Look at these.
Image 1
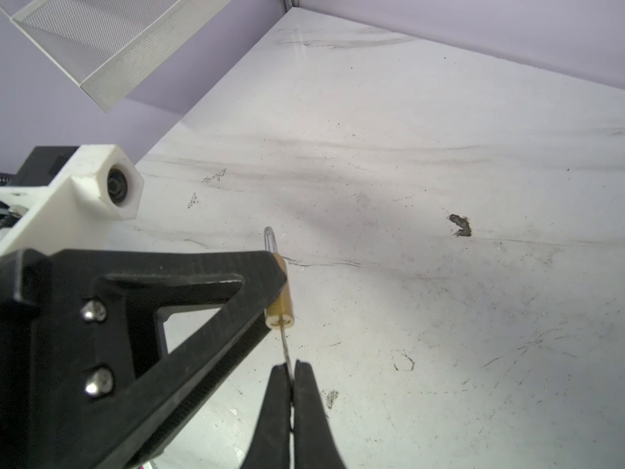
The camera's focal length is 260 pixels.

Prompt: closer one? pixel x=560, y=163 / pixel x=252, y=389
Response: pixel x=252, y=389

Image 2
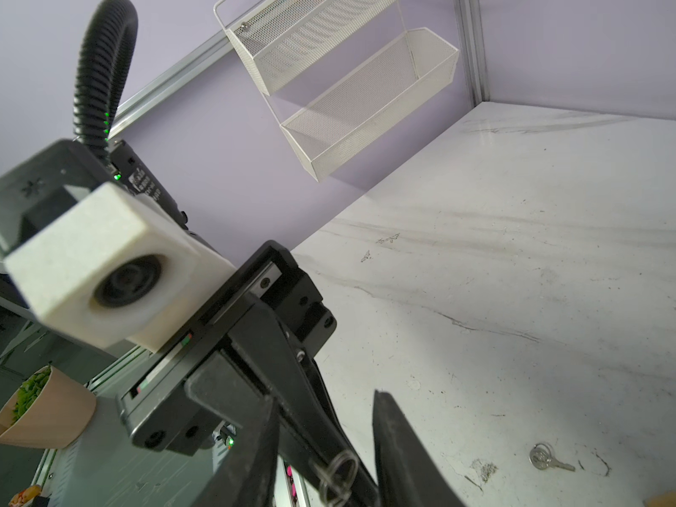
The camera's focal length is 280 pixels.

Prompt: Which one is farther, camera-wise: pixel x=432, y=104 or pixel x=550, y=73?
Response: pixel x=432, y=104

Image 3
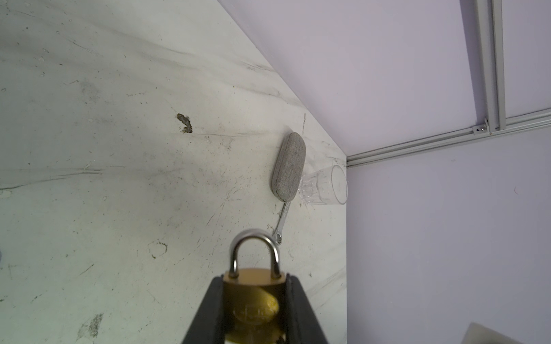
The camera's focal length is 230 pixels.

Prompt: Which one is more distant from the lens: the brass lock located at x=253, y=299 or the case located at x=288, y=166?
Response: the case

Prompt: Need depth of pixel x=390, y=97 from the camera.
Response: 628 millimetres

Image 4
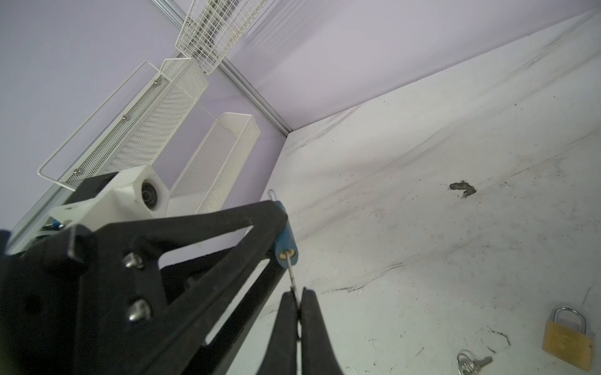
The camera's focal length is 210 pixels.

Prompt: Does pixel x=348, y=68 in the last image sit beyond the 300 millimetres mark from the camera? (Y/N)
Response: Y

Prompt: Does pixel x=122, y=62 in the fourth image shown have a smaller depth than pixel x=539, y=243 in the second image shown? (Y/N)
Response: N

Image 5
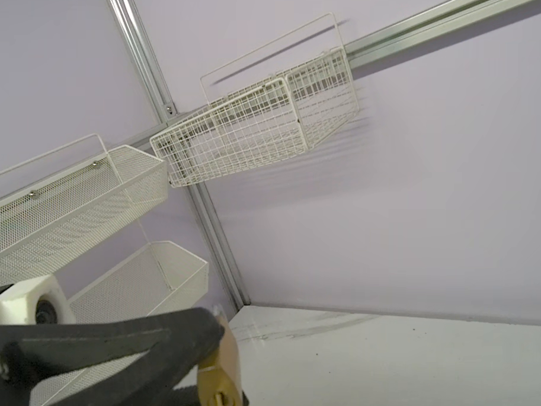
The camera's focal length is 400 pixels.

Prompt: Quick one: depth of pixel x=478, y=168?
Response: 543 millimetres

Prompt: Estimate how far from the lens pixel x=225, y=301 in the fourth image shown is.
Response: 79 millimetres

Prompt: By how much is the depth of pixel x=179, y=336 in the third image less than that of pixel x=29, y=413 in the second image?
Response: 230 millimetres

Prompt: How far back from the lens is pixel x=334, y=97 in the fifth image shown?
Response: 587 millimetres

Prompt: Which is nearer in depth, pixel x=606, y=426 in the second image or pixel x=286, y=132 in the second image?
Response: pixel x=606, y=426 in the second image

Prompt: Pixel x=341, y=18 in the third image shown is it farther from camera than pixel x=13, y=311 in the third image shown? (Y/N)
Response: Y

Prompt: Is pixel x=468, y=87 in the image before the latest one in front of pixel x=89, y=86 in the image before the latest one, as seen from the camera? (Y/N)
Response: Y

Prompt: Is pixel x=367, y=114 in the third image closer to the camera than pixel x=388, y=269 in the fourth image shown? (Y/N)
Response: N

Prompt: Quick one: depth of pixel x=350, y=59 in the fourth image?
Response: 521 millimetres

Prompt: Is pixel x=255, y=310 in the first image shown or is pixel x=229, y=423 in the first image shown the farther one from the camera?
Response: pixel x=229, y=423 in the first image shown

